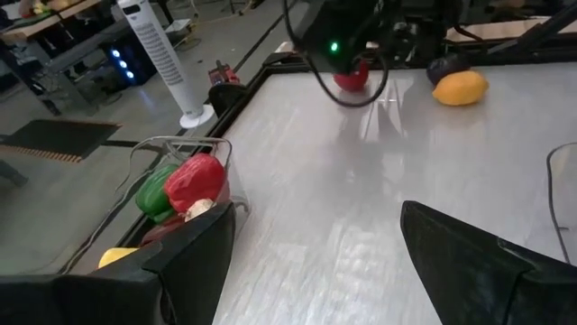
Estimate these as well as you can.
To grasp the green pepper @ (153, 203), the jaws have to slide left.
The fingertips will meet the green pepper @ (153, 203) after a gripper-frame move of 19.5 cm left, 12.6 cm down and 25.1 cm forward.
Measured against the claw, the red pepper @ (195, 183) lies left.
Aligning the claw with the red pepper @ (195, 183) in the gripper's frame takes 13.0 cm left and 8.9 cm down.
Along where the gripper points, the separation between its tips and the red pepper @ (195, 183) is 23.4 cm.
